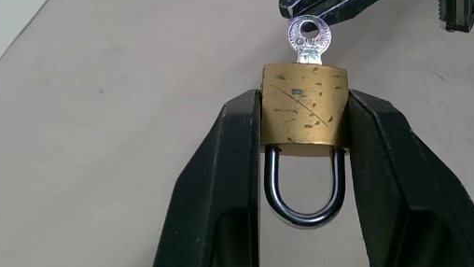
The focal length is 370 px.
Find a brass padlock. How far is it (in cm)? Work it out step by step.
Position in the image: (303, 92)
Endpoints: (304, 16), (304, 227)
Size in the image = 227 - 16 = 211 px
Actual size ~ 5.9 cm
Depth = focal length * actual size / size in the image = 370 * 5.9 / 211 = 10.3 cm
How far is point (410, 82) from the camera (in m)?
0.251
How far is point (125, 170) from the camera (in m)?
0.195
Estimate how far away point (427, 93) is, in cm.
24.7
